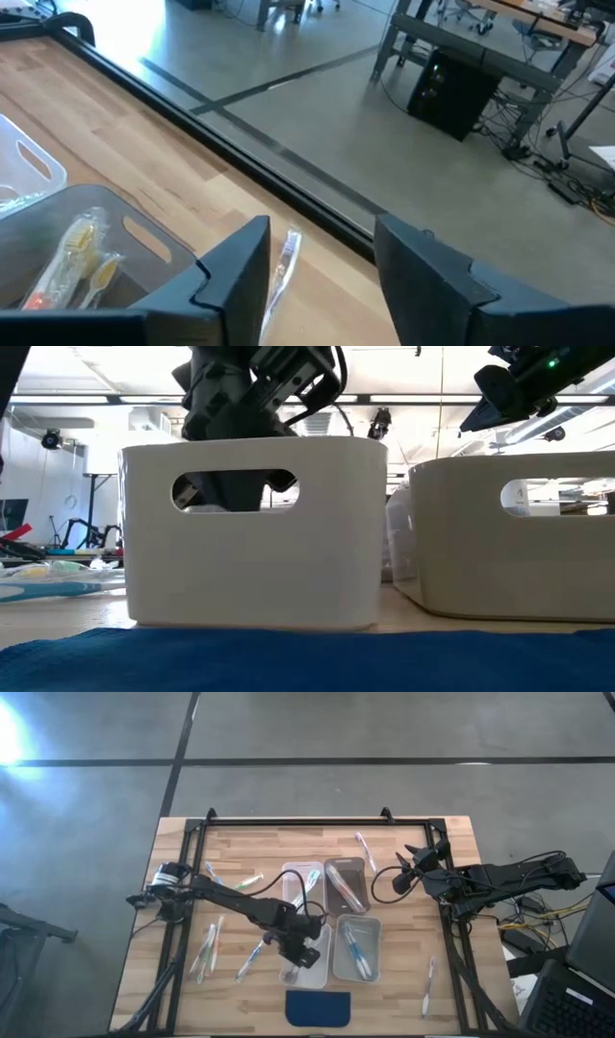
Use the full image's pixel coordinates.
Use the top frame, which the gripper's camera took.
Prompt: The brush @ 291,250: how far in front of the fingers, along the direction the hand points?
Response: Close to 24.2 cm.

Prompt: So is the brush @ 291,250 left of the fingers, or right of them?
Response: Left, no doubt.

